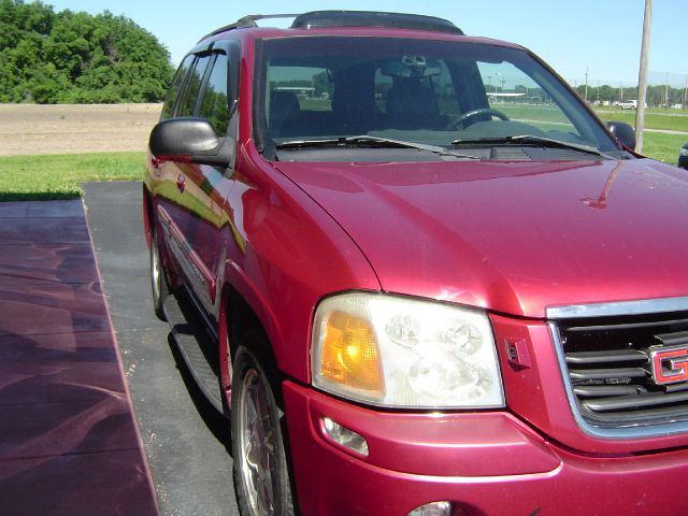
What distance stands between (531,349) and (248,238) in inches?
45.5

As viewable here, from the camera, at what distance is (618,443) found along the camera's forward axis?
2162 millimetres

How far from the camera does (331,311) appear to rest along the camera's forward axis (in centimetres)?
234

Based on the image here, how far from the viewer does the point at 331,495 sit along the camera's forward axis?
2.23 m

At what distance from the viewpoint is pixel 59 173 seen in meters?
14.8

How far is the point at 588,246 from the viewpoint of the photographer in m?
2.43

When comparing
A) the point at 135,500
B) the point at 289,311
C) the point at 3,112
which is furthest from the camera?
the point at 3,112

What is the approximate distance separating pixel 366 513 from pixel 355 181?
1265 mm

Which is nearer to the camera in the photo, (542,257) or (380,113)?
(542,257)

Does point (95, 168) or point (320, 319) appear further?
point (95, 168)

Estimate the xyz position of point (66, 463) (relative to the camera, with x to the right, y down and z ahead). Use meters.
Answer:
(-1.26, 0.93, 3.81)

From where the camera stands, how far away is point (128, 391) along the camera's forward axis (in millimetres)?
4719

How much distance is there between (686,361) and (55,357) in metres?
4.01

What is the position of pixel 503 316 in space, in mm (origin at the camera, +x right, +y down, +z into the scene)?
(421, 155, 2217)

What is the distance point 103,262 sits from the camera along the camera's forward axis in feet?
26.2

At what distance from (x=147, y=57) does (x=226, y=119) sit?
61.2 meters

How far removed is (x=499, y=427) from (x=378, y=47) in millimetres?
2376

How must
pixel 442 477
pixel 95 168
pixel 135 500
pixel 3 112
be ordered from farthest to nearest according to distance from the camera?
pixel 3 112
pixel 95 168
pixel 135 500
pixel 442 477

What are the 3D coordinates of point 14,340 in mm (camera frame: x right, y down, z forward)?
(-2176, 543, 5551)

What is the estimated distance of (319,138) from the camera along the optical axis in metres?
3.53

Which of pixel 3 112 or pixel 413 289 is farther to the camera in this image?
pixel 3 112

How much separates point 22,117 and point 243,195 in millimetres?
38031

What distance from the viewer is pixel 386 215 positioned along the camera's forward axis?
8.63 feet
